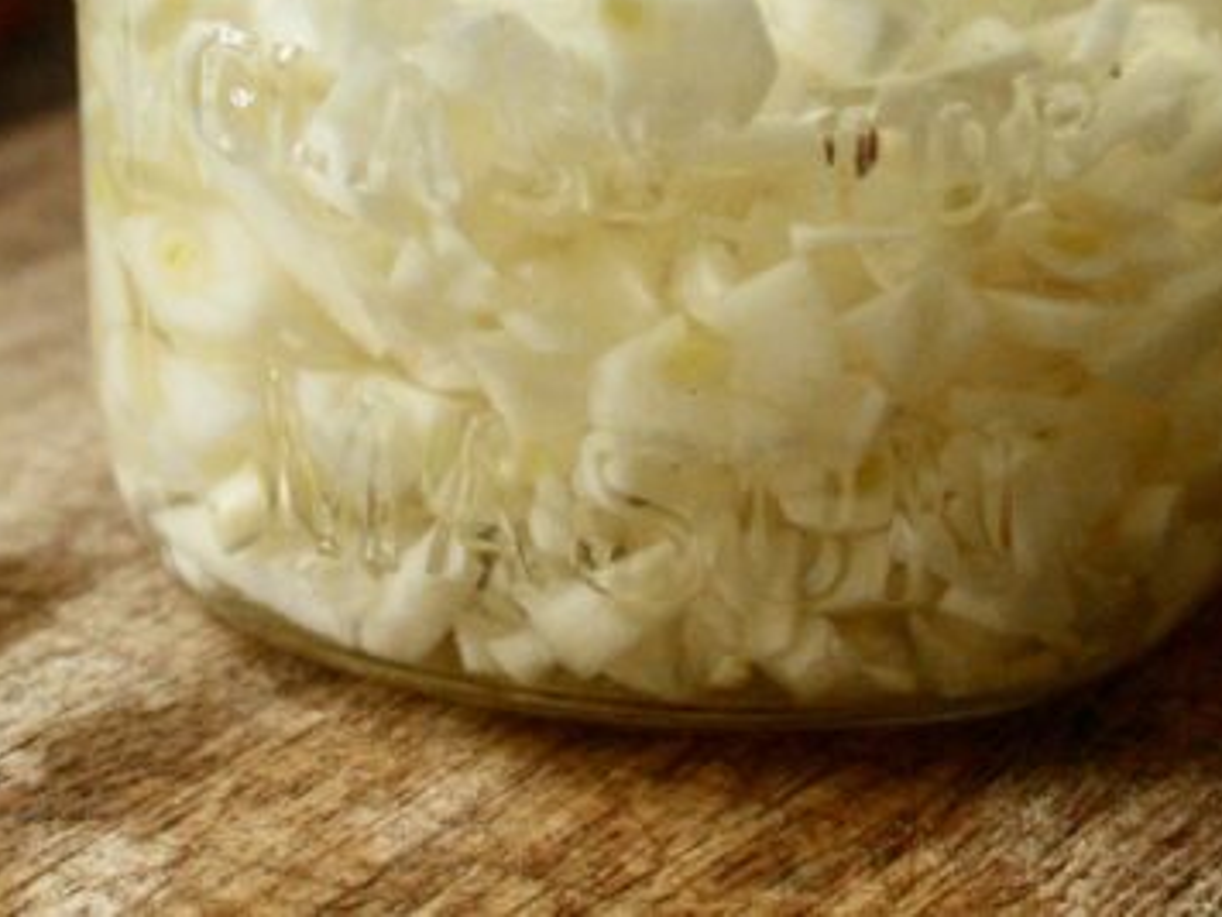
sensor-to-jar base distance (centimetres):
44.6
